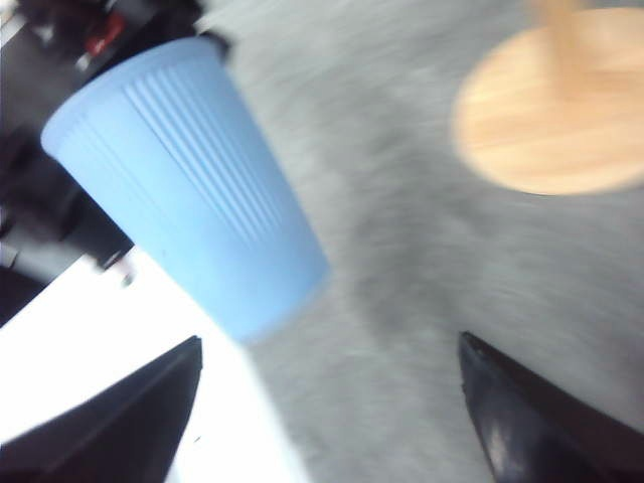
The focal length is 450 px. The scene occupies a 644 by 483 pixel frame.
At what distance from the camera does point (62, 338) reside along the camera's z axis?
18.12 inches

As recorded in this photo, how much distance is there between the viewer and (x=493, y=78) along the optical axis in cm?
33.1

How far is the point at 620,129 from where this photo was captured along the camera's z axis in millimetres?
262

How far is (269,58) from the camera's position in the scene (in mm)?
550

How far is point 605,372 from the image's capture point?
0.713ft

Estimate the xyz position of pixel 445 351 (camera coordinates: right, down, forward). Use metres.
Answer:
(0.065, 0.064, 0.261)

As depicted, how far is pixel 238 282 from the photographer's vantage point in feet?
0.550

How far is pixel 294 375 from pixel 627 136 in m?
0.247

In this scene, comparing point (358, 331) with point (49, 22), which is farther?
point (358, 331)

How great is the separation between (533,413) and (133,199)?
135 mm

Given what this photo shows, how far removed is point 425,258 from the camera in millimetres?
298

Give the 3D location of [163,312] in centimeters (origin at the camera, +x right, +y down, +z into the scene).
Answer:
(-14.8, 6.4, 40.3)

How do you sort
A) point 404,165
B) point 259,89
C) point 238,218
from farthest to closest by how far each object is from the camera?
point 259,89 → point 404,165 → point 238,218

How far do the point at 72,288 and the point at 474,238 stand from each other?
0.432m

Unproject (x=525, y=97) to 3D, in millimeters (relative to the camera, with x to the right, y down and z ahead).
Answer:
(131, -96, 306)

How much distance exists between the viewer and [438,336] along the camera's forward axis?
0.267 metres

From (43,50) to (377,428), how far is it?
24.1 centimetres

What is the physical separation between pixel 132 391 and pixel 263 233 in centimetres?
8.4

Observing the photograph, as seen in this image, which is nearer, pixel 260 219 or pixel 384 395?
pixel 260 219

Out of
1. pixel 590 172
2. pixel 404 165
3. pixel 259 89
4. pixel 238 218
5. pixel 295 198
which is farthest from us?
pixel 259 89

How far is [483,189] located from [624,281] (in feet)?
0.331

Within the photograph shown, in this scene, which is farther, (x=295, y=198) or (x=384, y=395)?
(x=384, y=395)

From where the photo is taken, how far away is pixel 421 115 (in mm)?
369
